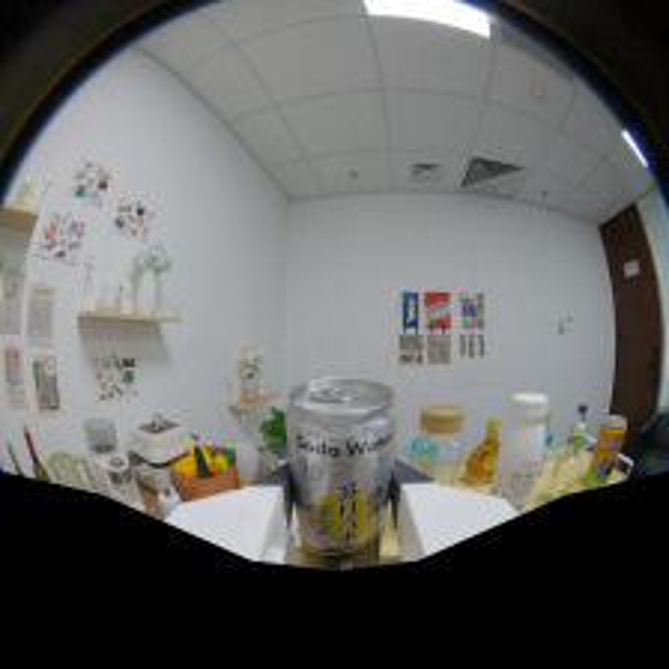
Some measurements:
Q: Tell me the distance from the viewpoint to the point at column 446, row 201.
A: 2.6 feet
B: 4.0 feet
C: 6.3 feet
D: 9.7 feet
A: C
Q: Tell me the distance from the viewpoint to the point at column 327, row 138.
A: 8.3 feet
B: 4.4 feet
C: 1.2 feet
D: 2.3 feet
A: B
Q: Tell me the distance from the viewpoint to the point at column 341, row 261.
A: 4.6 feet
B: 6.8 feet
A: B
